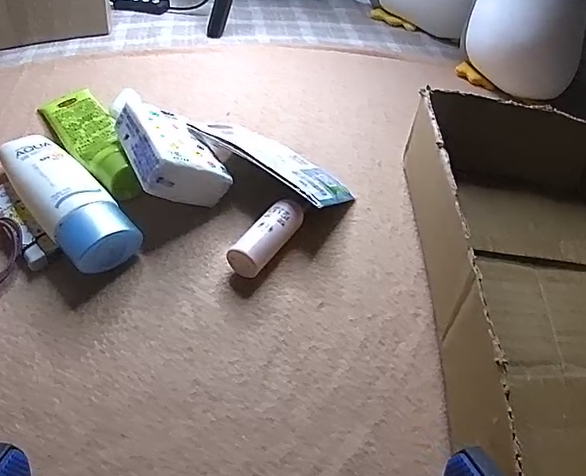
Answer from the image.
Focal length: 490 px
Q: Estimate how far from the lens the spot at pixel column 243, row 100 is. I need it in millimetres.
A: 388 millimeters
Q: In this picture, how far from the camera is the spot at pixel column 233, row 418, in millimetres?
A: 219 millimeters
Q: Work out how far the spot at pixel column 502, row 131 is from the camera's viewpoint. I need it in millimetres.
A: 324 millimeters
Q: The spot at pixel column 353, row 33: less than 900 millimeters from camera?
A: yes
